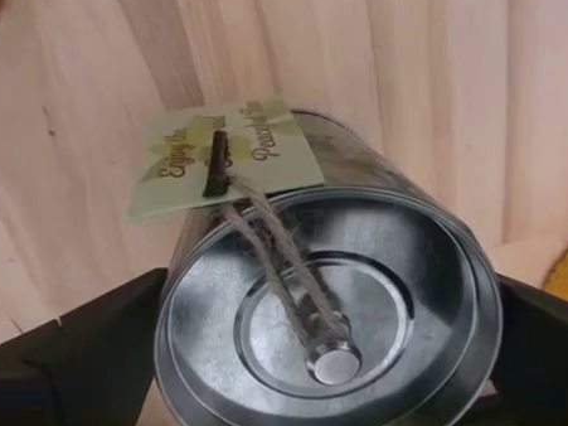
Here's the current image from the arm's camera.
In this picture, how far from the camera is the spot at (350, 184)? I need it in cm.
around 7.3 cm
What distance is there between the spot at (176, 107) and the spot at (205, 219)? I need it in cm.
around 8.6 cm
Find the distance between the spot at (482, 284) and the camera. I need it in cm.
around 8.7 cm
Does the spot at (176, 107) lie beyond 9 cm of the camera? Answer yes or no.
yes
Could you estimate how far the spot at (334, 223) is from the camera? I need it in cm.
around 8.2 cm
